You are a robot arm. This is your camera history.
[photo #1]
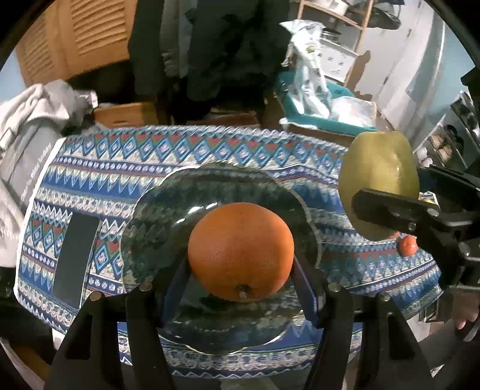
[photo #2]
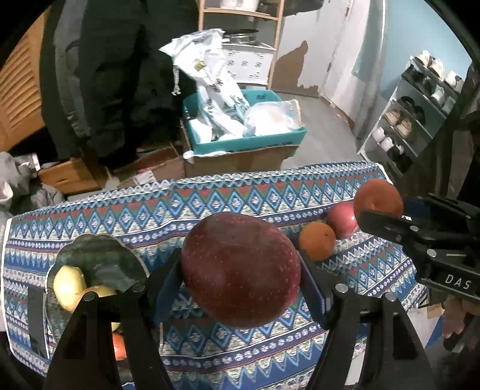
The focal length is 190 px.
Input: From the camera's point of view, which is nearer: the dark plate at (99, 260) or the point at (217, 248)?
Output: The point at (217, 248) is in front.
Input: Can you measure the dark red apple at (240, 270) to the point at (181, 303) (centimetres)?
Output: I get 19 cm.
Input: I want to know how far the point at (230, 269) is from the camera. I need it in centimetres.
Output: 8 cm from the camera.
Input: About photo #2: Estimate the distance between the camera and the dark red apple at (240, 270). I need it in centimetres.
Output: About 8 cm from the camera.
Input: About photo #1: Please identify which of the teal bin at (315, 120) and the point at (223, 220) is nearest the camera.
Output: Looks like the point at (223, 220).
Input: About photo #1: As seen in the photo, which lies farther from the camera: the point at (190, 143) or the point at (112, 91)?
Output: The point at (112, 91) is farther.
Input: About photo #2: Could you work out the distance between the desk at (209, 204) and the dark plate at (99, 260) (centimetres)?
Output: roughly 22 cm
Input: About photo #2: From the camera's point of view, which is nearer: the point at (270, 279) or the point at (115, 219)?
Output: The point at (270, 279) is closest.
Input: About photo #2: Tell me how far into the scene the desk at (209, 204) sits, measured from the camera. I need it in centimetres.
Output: Somewhere near 31 cm.
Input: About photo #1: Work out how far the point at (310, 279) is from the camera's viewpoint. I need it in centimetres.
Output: 8 cm from the camera.
